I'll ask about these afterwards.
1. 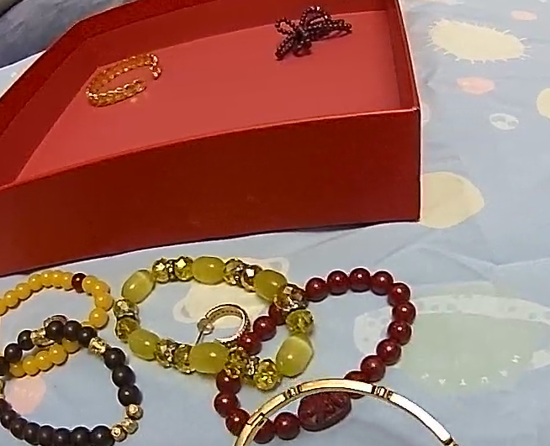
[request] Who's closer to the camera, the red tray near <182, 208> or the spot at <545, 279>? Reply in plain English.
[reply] The spot at <545, 279> sits closer.
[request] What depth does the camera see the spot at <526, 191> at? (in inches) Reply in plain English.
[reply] Depth: 7.7 inches.
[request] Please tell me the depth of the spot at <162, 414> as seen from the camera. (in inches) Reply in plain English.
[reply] 6.3 inches from the camera.
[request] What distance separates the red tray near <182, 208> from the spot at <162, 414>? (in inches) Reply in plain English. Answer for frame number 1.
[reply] Roughly 3.1 inches in a straight line.
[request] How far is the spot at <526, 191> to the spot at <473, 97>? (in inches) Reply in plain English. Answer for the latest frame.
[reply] 3.1 inches or so.
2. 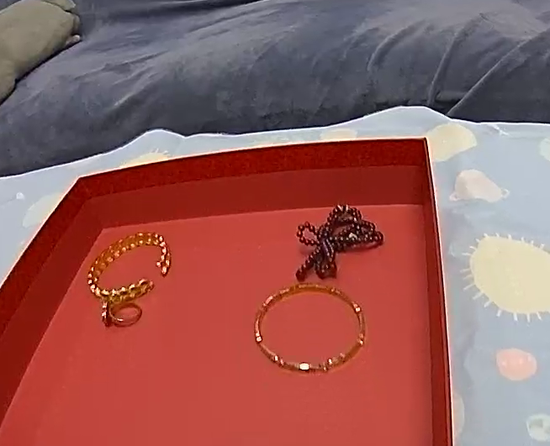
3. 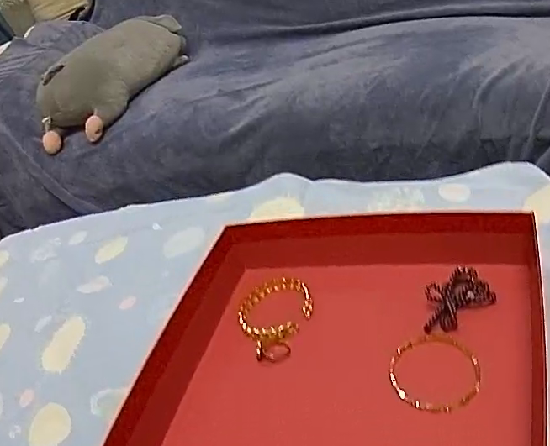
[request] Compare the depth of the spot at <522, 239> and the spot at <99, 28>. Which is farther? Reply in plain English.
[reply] Probably the spot at <99, 28>.
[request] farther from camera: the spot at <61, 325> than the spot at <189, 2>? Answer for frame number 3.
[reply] No
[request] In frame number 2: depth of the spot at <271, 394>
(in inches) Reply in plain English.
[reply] Approximately 9.2 inches.
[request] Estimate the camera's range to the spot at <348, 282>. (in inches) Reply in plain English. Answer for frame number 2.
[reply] 11.2 inches from the camera.
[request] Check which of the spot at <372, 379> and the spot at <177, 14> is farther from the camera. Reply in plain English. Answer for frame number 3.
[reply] The spot at <177, 14> is further away.
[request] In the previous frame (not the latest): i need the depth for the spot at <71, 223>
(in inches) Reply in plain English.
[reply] It's about 13.8 inches away.
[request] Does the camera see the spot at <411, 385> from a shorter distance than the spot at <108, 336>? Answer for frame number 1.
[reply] Yes
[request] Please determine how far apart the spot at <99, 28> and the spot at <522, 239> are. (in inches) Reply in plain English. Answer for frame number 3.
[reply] I get 61.4 inches.
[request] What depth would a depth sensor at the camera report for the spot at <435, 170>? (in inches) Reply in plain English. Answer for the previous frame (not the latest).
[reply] Around 13.9 inches.
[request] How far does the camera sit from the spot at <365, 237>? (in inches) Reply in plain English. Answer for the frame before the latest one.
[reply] 11.9 inches, roughly.
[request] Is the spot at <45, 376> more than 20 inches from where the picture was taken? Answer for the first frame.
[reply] No
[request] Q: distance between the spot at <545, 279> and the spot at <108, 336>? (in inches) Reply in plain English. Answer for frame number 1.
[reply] Roughly 6.4 inches.
